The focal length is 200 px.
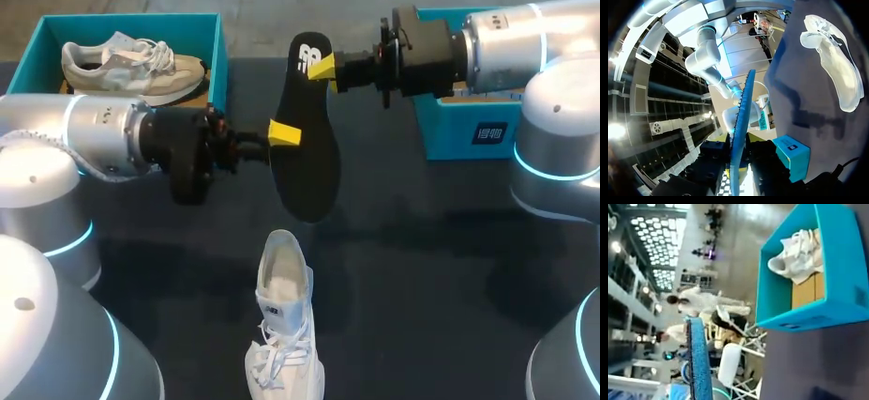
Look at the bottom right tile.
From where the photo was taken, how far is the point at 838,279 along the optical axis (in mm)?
364

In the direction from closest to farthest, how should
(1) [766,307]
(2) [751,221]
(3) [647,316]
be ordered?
(1) [766,307], (2) [751,221], (3) [647,316]

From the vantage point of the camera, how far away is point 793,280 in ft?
2.290

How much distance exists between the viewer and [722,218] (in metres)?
7.191

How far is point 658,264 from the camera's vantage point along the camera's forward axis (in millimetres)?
7575

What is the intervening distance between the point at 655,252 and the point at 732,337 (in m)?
6.230

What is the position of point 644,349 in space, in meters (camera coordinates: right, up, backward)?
(-3.508, -1.656, -6.864)

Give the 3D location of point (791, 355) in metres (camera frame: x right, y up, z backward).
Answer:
(0.187, -0.177, -0.681)

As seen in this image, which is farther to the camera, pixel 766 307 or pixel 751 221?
pixel 751 221

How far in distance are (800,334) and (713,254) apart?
6.992 meters

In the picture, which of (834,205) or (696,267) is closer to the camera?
(834,205)

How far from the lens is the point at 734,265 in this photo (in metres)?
5.265

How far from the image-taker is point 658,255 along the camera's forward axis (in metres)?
7.492

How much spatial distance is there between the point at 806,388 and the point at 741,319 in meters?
2.044

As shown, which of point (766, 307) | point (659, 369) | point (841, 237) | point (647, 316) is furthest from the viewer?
point (647, 316)

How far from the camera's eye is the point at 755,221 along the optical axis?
13.996 ft

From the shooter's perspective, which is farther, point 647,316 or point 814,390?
point 647,316

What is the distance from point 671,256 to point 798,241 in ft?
25.230

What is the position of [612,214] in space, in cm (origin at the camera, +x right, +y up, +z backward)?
(-430.1, 359.2, -598.7)

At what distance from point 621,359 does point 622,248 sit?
4304 mm

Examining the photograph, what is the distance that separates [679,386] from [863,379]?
10.112ft

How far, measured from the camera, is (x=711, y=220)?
23.192ft

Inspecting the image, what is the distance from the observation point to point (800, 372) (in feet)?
1.973
